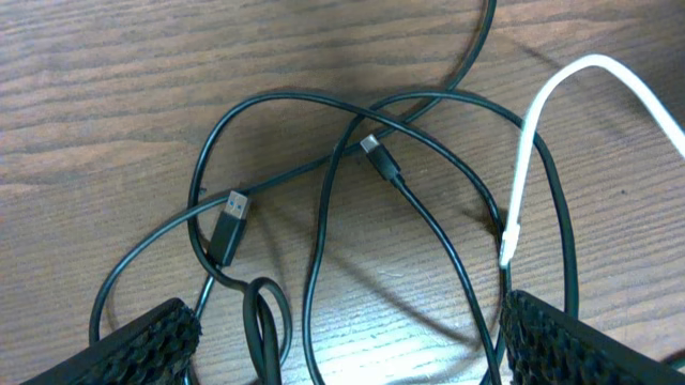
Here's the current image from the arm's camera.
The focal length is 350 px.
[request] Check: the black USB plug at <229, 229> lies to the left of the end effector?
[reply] Yes.
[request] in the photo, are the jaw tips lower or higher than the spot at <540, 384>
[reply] Higher.
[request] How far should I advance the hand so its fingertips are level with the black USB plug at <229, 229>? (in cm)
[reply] 8.4 centimetres.
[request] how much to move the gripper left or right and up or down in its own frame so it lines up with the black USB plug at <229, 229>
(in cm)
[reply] Left 6.0 centimetres; down 2.5 centimetres.
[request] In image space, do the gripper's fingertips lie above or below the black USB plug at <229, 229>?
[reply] Below.
